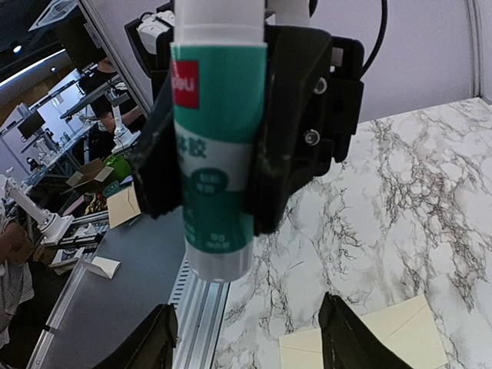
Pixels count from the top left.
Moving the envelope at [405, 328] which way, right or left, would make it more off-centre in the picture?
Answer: right
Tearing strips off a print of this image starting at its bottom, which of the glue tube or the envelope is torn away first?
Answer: the envelope
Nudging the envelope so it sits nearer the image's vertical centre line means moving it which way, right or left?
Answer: left
